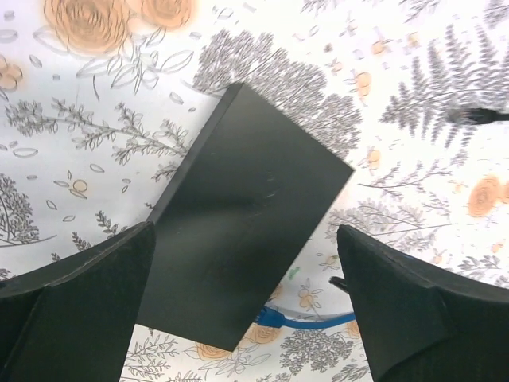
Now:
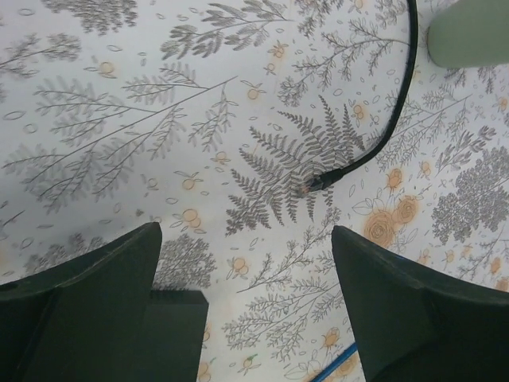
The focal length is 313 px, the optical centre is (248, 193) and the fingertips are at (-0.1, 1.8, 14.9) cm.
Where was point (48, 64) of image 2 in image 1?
out of view
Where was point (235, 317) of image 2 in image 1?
[346, 208]
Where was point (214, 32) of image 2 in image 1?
out of view
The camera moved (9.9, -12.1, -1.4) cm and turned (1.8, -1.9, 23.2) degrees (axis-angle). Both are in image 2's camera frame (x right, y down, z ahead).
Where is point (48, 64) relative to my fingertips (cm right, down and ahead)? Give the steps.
Match in image 1: out of view, so can't triangulate
Estimated depth ≈ 19.6 cm
Right of the camera ≈ -12.7 cm
Down from the camera ≈ -8.2 cm
Offset = (right, down, depth) - fingertips = (-12.7, -8.2, 19.6) - (-0.1, 1.8, 14.9) = (-12.6, -10.0, 4.7) cm
Between the fingers? no
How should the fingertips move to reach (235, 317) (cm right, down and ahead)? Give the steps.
Match in image 1: (346, 208)
Lens distortion: small
Corrected for the turn = (346, 208) rotated by (-1.8, 1.9, -23.2) degrees = (357, 175)
Parallax in y = 175 - 317 = -142 px
Pixels from centre = 175 - 193 = -18 px
Depth = (focal length × move down - pixels from centre × move ahead) / parallax = (313 × (-12.1) - (-18) × (-1.4)) / (-142) = (-3787.3 - 25.2) / (-142) = -3812.5 / (-142) = 26.8 cm
Right of the camera = (x - centre x) × depth / focal length = (235 - 248) × 26.8 / 313 = -1.1 cm
Down from the camera = (y - centre y) × depth / focal length = (317 - 193) × 26.8 / 313 = 10.6 cm
Offset = (right, down, depth) - fingertips = (-1.1, 10.6, 26.8) - (-0.1, 1.8, 14.9) = (-1.0, 8.8, 11.9) cm
Between the fingers? no
